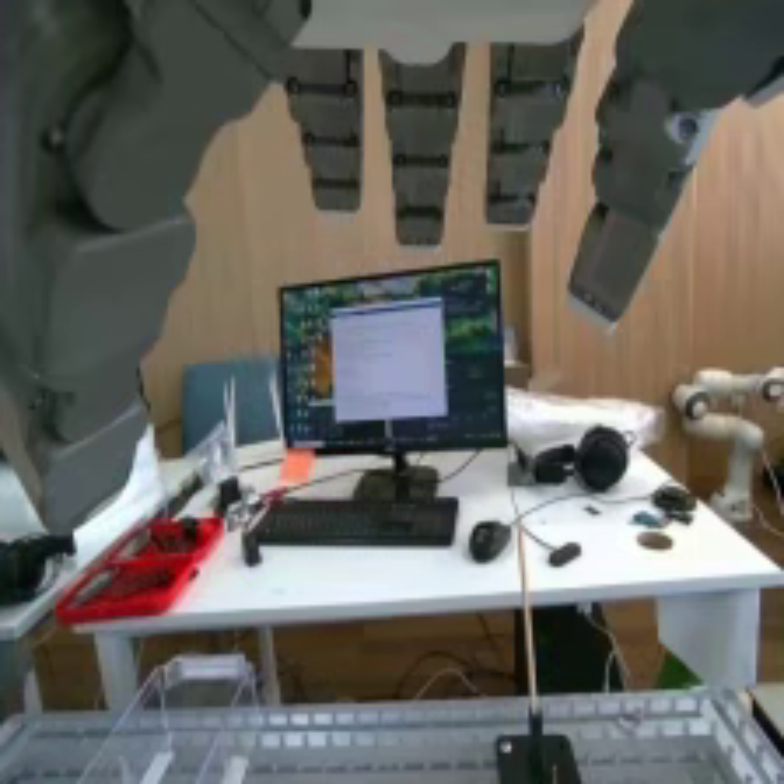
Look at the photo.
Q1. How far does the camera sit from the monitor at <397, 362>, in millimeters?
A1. Close to 1130 millimeters.

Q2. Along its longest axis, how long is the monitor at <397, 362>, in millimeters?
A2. Maybe 524 millimeters.

